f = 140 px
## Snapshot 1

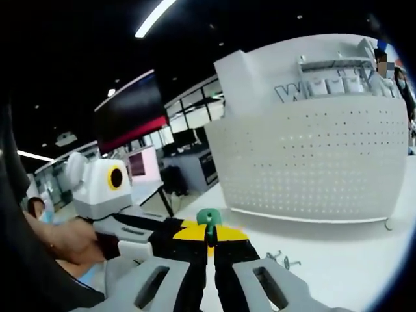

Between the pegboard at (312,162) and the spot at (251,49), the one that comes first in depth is the pegboard at (312,162).
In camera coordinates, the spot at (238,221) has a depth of four hundred eighty-one millimetres.
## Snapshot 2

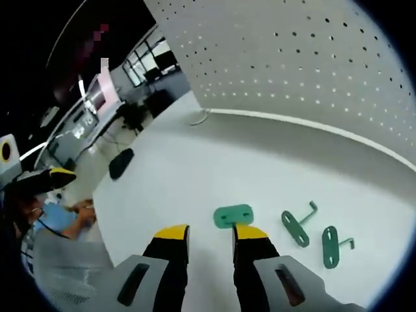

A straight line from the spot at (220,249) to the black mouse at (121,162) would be three hundred twenty-two millimetres long.
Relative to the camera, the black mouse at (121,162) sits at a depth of three hundred twelve millimetres.
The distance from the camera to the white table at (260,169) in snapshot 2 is one hundred seventy-six millimetres.
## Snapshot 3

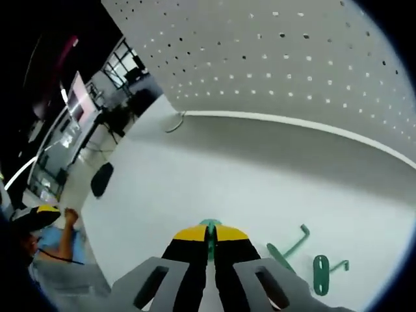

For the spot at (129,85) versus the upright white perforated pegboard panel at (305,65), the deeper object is the spot at (129,85).
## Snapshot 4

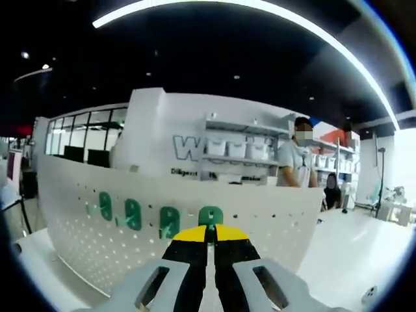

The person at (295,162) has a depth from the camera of one thousand two hundred eleven millimetres.
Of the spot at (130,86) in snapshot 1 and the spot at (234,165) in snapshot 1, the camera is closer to the spot at (234,165) in snapshot 1.
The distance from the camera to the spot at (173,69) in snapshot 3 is one hundred eighty-nine millimetres.
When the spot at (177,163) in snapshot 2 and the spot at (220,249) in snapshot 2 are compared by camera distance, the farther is the spot at (177,163) in snapshot 2.
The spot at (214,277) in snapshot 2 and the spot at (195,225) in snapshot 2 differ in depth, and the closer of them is the spot at (214,277) in snapshot 2.
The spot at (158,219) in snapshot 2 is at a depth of one hundred eighty-two millimetres.
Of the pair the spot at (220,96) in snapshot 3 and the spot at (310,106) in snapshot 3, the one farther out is the spot at (220,96) in snapshot 3.
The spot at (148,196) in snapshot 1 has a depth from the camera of six hundred seventy-seven millimetres.
